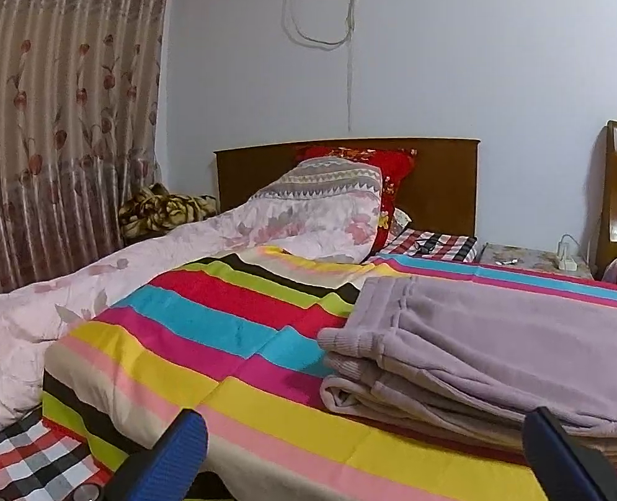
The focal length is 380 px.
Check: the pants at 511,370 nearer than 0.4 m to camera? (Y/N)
Y
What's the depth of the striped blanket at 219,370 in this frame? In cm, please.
Somewhere near 36.7 cm.
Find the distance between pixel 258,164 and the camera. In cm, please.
Its depth is about 212.8 cm.
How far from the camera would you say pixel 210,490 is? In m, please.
Close to 0.282 m.
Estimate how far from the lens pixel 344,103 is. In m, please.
Roughly 1.859 m.
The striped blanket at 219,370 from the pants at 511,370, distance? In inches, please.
About 10.7 in apart.
